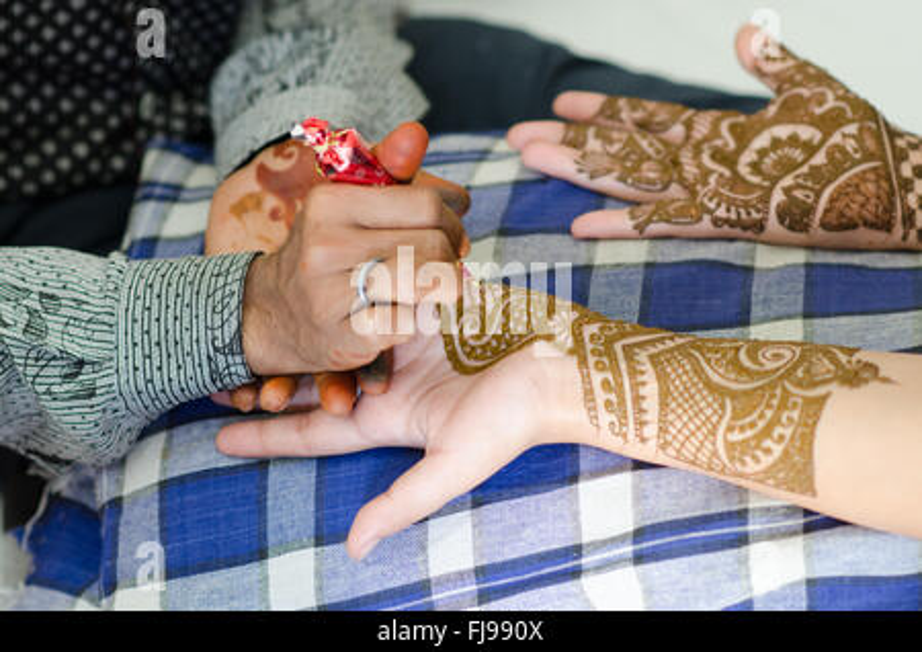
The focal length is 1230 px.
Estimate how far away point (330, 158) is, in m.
0.552
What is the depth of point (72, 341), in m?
0.605
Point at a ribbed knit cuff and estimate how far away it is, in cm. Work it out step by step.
Location: (181, 331)
Endpoints: (144, 415), (214, 257)
Span in pixels = sqrt((214 - 144)**2 + (415 - 257)**2) = 173 px
True span ~ 8.5 cm
Depth = focal length * true span / span in pixels = 1230 * 8.5 / 173 = 60.4 cm
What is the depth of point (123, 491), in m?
0.659
